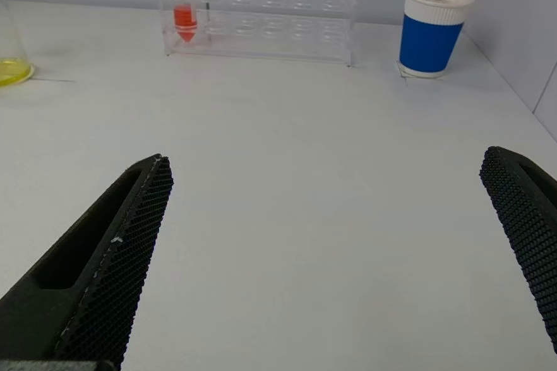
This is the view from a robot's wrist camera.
Q1. is the blue-and-white paper cup thinner than 10 cm across
A1. yep

Q2. At what distance from the camera does the blue-and-white paper cup appear? A rough figure will do.
A2. 45 cm

